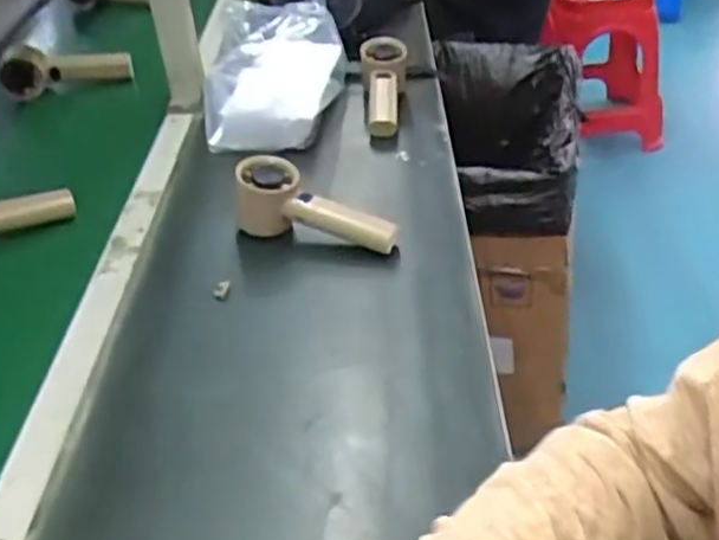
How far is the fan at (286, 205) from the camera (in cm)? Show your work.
Edge pixels: (236, 204), (397, 226)
Physical span ≈ 15.4 cm
Span in pixels = √((397 - 236)² + (226 - 204)²) = 162 px
Focal length ≈ 800 px
Depth = focal length × physical span / span in pixels = 800 × 15.4 / 162 = 76.0 cm
